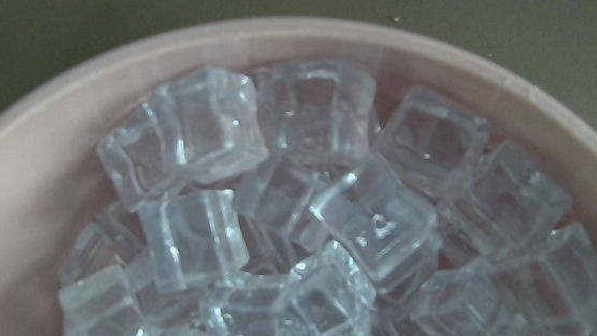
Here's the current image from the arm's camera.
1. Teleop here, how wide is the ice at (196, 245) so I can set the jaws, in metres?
0.025 m
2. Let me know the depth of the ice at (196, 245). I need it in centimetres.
13.5 cm
